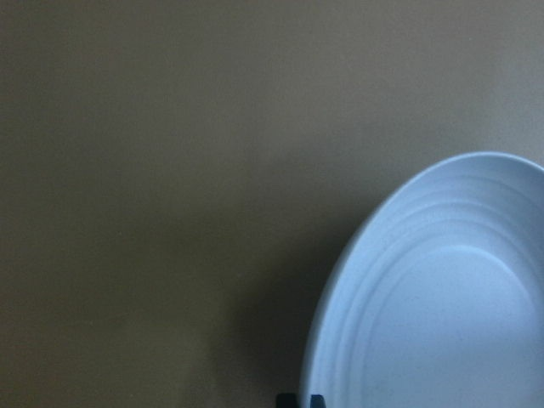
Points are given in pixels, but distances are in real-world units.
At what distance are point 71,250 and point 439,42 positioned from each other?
0.751ft

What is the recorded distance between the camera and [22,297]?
0.17 meters

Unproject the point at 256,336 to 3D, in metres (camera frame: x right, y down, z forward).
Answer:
(-0.008, 0.065, 0.196)

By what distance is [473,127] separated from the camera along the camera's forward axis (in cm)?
23.6

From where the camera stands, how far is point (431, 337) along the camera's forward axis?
0.21m

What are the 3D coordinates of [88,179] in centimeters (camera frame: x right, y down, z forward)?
(-8.4, -1.2, 18.1)

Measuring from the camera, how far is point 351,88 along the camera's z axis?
8.55 inches

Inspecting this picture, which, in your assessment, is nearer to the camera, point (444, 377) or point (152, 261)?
point (152, 261)

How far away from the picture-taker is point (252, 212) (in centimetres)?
20.0

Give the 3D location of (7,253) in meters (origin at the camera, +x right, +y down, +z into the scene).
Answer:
(-0.115, 0.021, 0.172)

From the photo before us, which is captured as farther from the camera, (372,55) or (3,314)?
(372,55)

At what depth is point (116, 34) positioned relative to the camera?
188mm

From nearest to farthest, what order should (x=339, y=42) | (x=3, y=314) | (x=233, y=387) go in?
1. (x=3, y=314)
2. (x=233, y=387)
3. (x=339, y=42)

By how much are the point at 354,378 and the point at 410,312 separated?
0.147ft

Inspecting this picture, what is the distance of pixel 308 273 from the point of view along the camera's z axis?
205 mm

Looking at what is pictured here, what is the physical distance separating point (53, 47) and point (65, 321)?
12.5 centimetres

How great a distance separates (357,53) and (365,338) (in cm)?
15.1

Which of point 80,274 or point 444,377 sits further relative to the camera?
point 444,377

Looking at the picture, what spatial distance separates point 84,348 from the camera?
6.97 inches

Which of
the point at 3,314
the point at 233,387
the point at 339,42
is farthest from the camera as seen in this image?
the point at 339,42

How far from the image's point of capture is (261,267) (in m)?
0.20

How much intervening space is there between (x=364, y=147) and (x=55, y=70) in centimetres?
15.7

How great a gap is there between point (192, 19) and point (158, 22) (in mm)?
17
